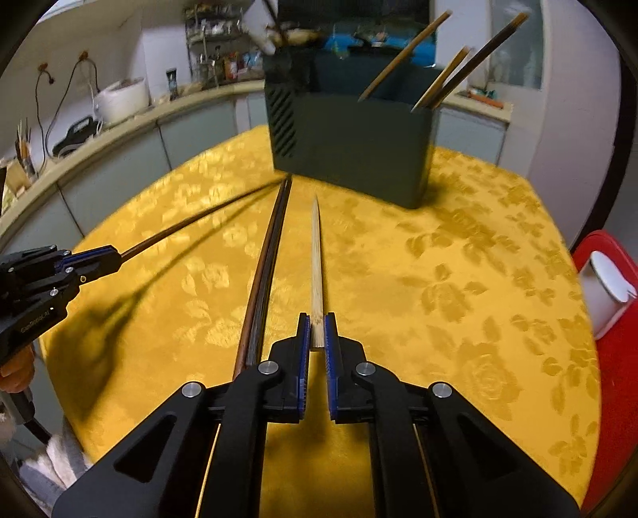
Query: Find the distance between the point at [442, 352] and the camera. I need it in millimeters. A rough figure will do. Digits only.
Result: 140
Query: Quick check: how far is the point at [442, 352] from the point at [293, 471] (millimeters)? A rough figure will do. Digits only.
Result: 117
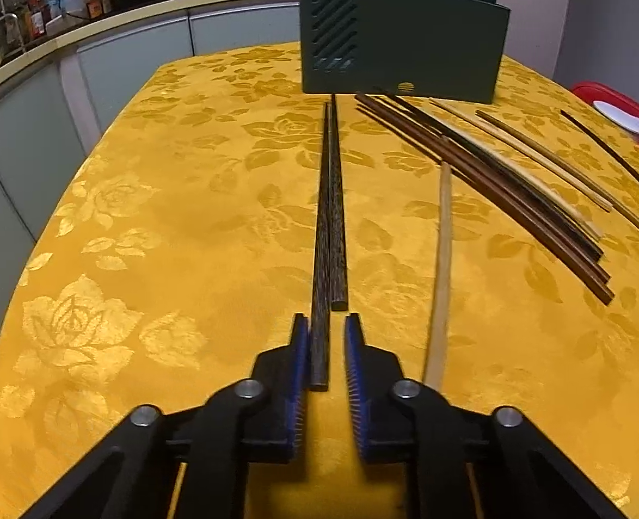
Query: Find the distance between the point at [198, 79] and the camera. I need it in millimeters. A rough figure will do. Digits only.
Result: 362
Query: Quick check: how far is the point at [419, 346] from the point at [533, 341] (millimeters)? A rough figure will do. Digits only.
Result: 54
